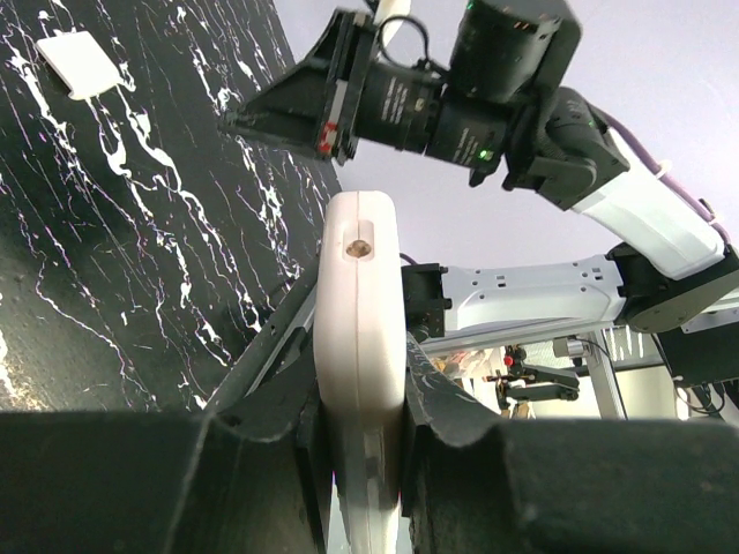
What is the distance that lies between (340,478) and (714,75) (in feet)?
2.678

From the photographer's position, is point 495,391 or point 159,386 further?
point 495,391

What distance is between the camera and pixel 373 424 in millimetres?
83

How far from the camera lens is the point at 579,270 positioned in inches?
19.48

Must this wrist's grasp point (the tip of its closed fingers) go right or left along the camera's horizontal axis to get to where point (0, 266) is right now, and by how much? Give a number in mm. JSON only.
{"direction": "left", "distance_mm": 181}

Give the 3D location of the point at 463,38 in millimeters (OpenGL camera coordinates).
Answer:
(57, 149, -275)

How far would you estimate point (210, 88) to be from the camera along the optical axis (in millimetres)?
435

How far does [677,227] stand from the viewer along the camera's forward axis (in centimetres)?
39.4

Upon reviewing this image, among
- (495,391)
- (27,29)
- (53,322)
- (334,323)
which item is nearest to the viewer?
(334,323)

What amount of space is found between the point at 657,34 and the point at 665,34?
1.1cm

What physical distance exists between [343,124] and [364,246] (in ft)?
0.791

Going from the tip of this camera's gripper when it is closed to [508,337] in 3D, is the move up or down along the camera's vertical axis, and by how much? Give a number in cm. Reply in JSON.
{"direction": "down", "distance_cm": 7.9}

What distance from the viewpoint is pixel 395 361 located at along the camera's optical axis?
0.078 meters

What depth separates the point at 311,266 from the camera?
1.869ft

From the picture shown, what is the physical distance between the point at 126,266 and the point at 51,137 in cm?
8.5

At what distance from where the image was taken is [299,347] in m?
0.486

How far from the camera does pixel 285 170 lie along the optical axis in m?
0.558

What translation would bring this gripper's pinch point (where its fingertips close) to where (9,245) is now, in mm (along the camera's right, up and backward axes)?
(-182, 38, -77)

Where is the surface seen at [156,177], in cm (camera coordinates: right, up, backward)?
(-16.2, 7.9, -33.7)

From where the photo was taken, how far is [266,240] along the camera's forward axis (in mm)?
474

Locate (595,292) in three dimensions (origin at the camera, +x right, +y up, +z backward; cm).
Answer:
(24.1, -1.2, -48.1)

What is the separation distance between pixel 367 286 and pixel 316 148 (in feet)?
0.850

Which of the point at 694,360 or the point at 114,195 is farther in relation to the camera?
the point at 694,360

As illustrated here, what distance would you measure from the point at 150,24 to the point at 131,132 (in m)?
0.115

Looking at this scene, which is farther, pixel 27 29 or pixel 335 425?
pixel 27 29

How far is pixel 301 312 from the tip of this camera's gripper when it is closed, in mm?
382

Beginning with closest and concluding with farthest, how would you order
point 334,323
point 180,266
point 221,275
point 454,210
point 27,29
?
point 334,323, point 27,29, point 180,266, point 221,275, point 454,210
